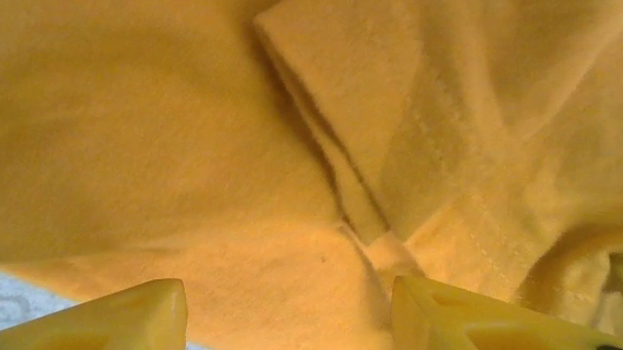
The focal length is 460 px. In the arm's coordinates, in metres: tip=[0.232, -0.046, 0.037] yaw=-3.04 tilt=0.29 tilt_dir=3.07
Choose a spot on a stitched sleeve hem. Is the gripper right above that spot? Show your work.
Stitched sleeve hem: at (416, 140)
Where the gripper would land: (267, 250)
Offset right in the image ≈ 0.028 m
Offset up in the image ≈ 0.030 m
Image right, in the arm's axes = (cos(yaw), sin(yaw)) = (cos(-3.04), sin(-3.04)) = (-0.995, -0.101)
Image up, in the arm's axes = (-sin(yaw), cos(yaw)) = (0.101, -0.995)
Move = offset right * image right + offset up * image up = 0.028 * (-0.995, -0.101) + 0.030 * (0.101, -0.995) = (-0.025, -0.033) m
Goal = tip + move = (0.232, -0.046) + (-0.025, -0.033) = (0.207, -0.079) m
Length of the move = sqrt((-0.025)^2 + (-0.033)^2) = 0.041 m
Lined up (within 0.02 m)? 0.041 >= 0.02, so no
